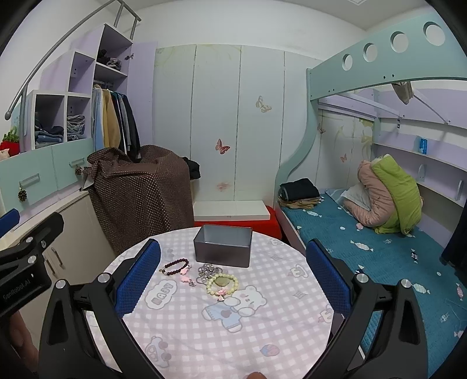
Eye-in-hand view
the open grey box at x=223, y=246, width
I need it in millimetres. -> Approximately 140 millimetres.
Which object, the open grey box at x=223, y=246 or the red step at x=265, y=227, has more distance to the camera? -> The red step.
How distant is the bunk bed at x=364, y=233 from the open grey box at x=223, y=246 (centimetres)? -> Approximately 112.0 centimetres.
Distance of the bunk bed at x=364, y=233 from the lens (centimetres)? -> Approximately 99.1 centimetres.
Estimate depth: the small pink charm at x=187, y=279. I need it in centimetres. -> Approximately 37.8 centimetres.
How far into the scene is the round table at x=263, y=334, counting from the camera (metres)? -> Approximately 0.244 metres.
